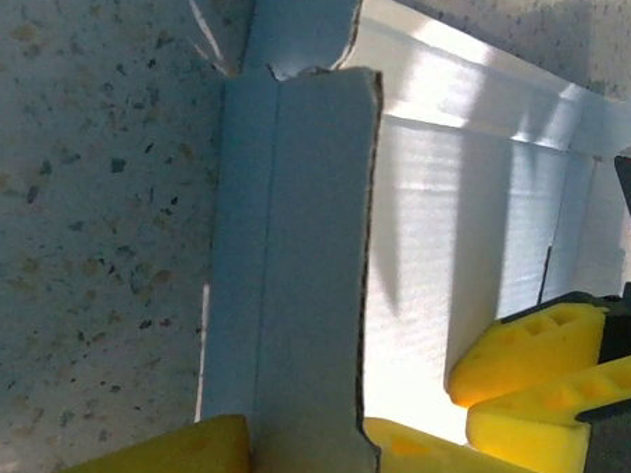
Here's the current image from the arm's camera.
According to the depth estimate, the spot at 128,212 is 4.1 inches from the camera.
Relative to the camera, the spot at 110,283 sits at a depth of 4.1 inches.
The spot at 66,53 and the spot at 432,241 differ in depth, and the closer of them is the spot at 66,53.
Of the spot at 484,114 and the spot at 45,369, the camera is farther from the spot at 484,114.
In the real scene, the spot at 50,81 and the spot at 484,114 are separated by 5.9 inches, point to point.
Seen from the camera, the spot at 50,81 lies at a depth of 3.5 inches.
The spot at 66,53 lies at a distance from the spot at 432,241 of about 5.2 inches.
